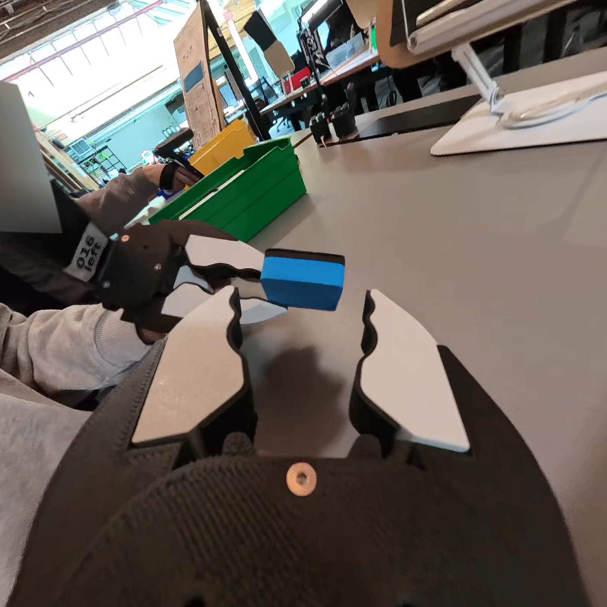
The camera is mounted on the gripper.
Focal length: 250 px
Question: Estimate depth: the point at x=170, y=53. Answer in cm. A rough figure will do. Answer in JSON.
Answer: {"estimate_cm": 484}

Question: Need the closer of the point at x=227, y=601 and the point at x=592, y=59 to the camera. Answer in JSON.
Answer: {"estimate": "point at x=227, y=601"}

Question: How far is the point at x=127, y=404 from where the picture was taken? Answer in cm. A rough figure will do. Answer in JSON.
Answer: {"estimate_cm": 7}

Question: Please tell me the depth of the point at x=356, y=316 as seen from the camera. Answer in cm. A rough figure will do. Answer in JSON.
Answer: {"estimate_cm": 24}

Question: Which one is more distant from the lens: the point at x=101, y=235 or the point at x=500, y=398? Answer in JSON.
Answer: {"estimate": "point at x=101, y=235"}

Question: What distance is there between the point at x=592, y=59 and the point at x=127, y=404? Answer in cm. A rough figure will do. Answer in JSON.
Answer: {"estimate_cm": 66}

